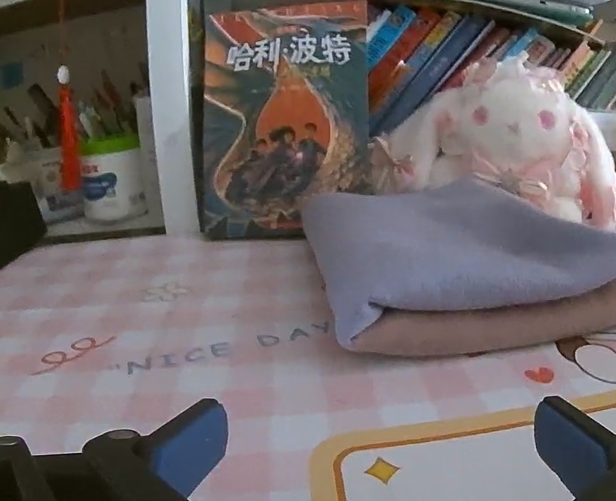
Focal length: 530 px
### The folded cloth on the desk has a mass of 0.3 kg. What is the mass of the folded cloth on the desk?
The folded cloth has a mass of 0.3 kg.

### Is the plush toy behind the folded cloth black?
No, it is white.

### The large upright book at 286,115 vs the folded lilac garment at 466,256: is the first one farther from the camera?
Yes.

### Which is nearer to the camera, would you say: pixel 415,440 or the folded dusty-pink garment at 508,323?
Pixel 415,440.

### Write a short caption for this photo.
Folded lilac and dusty-pink cloth rests on a pink checked desk in front of a plush bunny and a Harry Potter book.

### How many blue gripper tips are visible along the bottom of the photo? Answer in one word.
Two

